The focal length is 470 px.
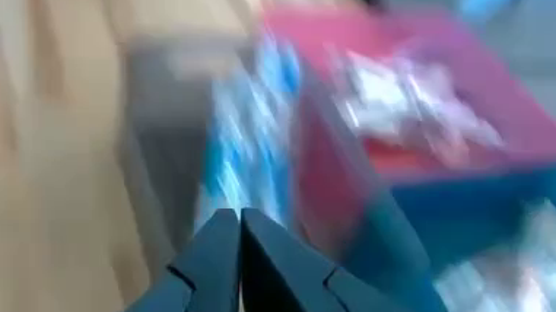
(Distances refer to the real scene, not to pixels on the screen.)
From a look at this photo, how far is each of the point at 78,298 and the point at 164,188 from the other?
0.098 meters

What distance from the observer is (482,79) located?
1.716 feet

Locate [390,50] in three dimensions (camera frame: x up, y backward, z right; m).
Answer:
(0.113, -0.530, 0.117)

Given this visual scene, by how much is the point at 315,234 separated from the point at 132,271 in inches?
5.46

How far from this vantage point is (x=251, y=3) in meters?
0.539

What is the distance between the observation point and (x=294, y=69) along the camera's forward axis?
0.342m

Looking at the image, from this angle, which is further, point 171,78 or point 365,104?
point 365,104

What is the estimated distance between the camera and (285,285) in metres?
0.071

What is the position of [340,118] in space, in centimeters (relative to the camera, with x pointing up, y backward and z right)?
(2.5, -33.1, 4.1)

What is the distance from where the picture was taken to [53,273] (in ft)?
0.860

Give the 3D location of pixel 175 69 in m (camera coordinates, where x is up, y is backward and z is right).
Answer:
(0.062, -0.331, -0.073)

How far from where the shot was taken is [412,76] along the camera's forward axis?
1.647 ft

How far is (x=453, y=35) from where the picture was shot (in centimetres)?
54.2

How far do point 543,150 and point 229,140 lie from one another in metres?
0.294

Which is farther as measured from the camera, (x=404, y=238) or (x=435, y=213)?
(x=435, y=213)

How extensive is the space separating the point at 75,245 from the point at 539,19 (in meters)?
3.649

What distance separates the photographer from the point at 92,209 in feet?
0.978

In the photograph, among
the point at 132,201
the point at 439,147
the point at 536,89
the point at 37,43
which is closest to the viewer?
the point at 132,201

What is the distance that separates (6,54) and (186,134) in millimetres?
157

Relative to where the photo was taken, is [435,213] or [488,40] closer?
[435,213]

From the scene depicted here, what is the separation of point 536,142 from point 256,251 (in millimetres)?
466

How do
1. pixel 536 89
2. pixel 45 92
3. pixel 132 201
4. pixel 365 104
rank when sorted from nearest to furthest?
pixel 132 201
pixel 45 92
pixel 365 104
pixel 536 89

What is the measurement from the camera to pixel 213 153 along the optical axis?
1.015 ft
